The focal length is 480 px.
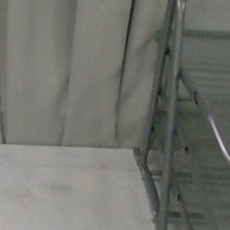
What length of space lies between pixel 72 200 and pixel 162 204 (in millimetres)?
127

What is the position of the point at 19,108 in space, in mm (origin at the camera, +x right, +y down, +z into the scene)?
(-139, -10, 688)

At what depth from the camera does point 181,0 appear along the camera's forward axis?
0.504 metres

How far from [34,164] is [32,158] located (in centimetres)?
1.7

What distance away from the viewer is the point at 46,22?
64.2 cm

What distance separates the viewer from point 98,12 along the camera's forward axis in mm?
629

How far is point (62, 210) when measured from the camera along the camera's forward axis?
1.903 feet

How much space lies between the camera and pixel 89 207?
1.942ft

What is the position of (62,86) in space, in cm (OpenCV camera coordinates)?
(-7.6, -4.0, 68.5)

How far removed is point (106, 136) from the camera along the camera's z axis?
72.4 cm

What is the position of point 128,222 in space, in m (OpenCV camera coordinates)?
(0.015, 0.130, 0.572)

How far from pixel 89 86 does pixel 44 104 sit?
7.2cm

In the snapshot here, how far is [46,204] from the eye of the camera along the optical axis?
0.591m

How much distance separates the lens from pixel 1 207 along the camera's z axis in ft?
1.874

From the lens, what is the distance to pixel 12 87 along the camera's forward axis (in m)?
0.671

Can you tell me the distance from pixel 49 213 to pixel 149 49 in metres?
0.260
